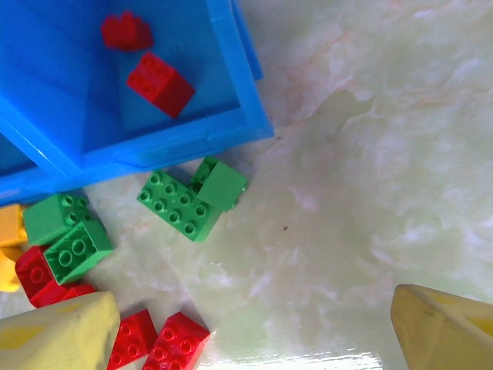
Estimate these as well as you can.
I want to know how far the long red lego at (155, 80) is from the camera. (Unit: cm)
23.2 cm
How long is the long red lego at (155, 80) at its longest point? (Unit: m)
0.048 m
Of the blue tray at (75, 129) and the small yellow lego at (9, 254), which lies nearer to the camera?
the blue tray
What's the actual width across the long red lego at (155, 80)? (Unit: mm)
32 mm
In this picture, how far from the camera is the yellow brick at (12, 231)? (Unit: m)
0.258 m
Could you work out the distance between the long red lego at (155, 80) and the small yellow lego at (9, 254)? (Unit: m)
0.214 m
